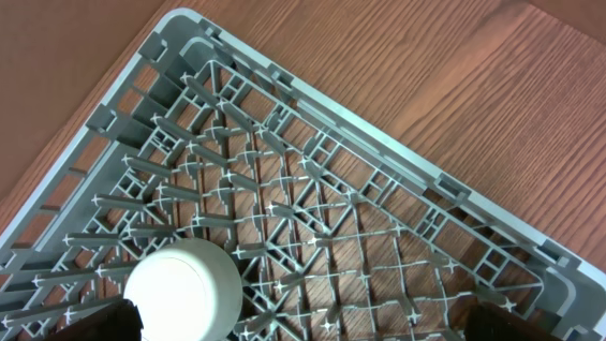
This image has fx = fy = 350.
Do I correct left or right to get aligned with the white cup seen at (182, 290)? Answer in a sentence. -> Relative to the end effector, the white cup seen at (182, 290) falls on the left.
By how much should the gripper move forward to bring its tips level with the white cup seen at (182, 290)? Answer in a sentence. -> The fingertips would come level with the white cup seen at (182, 290) after a forward move of 18.5 cm.
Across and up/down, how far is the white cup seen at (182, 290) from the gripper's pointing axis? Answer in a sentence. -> The sideways and vertical offset from the gripper's axis to the white cup seen at (182, 290) is 11.4 cm to the left and 14.8 cm down.
